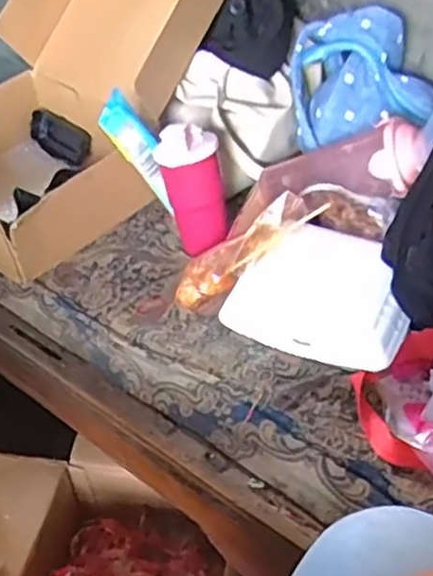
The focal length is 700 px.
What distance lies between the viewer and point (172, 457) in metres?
0.713

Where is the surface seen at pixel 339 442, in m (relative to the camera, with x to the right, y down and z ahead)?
(0.116, 0.146, 0.647)

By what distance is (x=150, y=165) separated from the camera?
0.869 m

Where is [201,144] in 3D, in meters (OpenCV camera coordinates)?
(-0.017, -0.156, 0.824)

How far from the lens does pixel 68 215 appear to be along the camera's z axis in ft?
2.831

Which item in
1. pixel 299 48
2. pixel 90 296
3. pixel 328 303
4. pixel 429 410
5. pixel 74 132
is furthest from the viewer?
pixel 74 132

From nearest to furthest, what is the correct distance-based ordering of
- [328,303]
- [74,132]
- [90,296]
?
[328,303]
[90,296]
[74,132]

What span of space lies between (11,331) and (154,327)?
196mm

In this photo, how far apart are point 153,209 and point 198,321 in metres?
0.220

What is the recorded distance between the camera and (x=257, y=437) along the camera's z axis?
672 mm

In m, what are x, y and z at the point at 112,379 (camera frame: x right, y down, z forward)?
(-0.118, 0.106, 0.787)

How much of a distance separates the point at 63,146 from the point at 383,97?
0.442 meters

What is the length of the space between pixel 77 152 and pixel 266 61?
0.289m

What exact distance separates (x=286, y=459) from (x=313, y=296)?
0.544 ft

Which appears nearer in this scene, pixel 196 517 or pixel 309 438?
pixel 309 438

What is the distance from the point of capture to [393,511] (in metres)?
0.464

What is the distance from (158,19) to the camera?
90.3 cm

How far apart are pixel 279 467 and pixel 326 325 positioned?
0.488 ft

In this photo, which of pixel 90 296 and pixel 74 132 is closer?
pixel 90 296

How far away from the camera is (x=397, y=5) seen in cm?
93.2

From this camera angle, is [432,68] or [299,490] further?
[432,68]

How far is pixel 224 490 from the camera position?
2.200 ft

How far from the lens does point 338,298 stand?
710 mm
